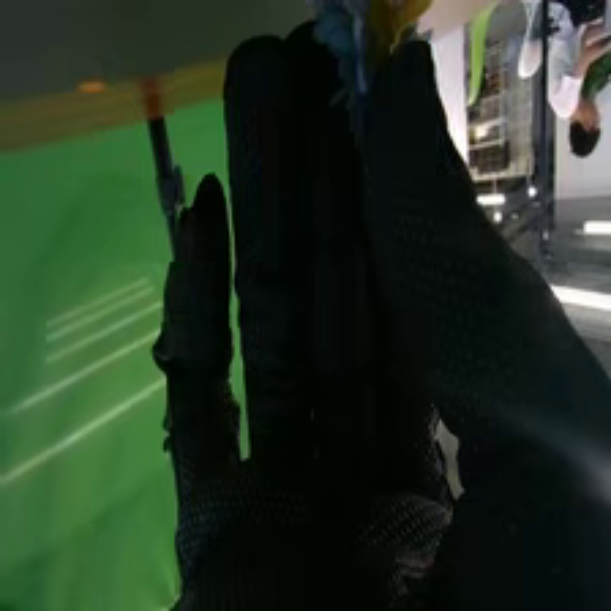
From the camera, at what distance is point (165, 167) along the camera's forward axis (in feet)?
1.364

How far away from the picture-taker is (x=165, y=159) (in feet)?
1.363

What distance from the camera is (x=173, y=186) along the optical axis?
41.6cm
